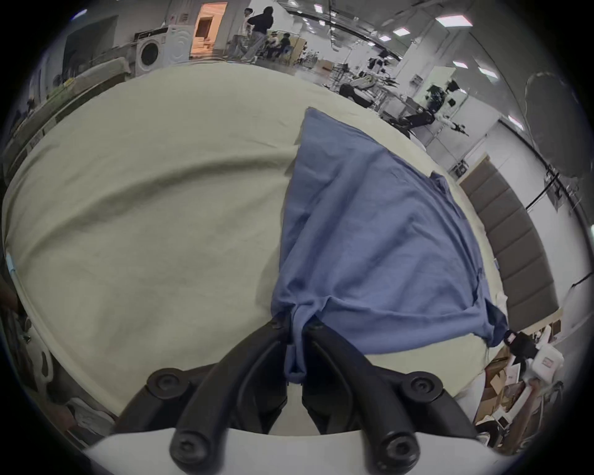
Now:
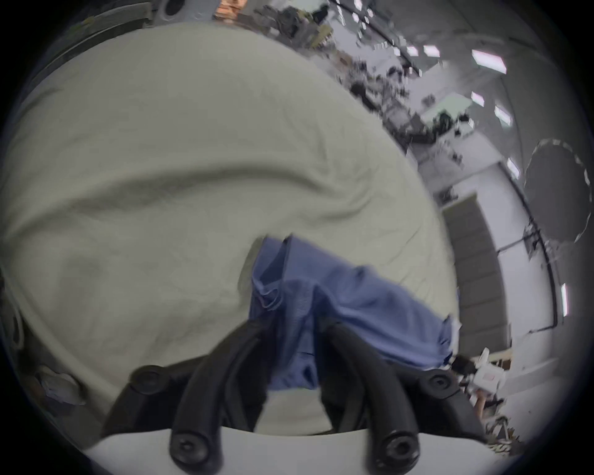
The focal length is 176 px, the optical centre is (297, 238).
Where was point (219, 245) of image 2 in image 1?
[194, 243]
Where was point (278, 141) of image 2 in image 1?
[255, 141]
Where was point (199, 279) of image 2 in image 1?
[173, 279]
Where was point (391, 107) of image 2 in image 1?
[383, 98]
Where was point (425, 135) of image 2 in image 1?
[423, 114]
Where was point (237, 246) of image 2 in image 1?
[213, 242]
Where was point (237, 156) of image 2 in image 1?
[211, 161]
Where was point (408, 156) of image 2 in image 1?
[413, 141]
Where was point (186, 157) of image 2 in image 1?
[162, 172]
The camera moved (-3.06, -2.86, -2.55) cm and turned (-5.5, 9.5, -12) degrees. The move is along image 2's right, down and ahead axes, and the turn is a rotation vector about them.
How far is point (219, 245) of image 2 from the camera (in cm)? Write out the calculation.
In image 1: (194, 243)
Lens distortion: too large to triangulate
Estimated depth ~ 12.1 cm
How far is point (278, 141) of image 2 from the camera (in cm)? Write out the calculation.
In image 1: (255, 141)
Lens distortion: too large to triangulate
Estimated depth ~ 19.7 cm
